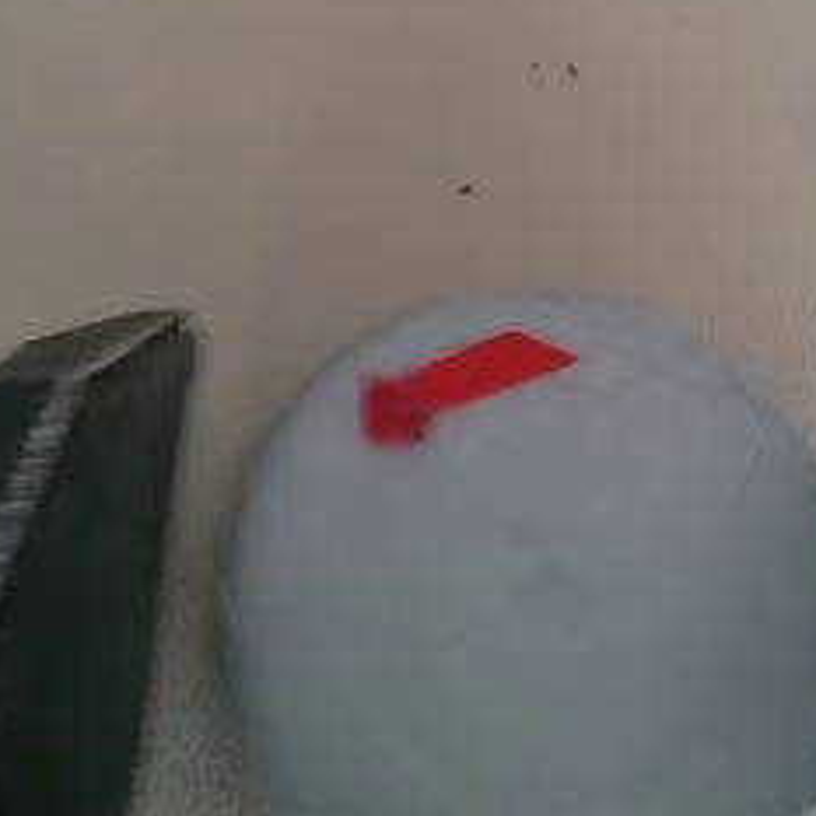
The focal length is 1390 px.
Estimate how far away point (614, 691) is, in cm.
8.9
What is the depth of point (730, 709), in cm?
9.1
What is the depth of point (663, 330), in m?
0.108
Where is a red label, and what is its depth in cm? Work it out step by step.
Pixel: (502, 362)
Edges: (361, 422), (569, 350)
Apparent size = sqrt((569 - 361)^2 + (422 - 350)^2) = 220 px
Real size ≈ 1.7 cm
Depth = focal length * real size / apparent size = 1390 * 1.7 / 220 = 10.7 cm
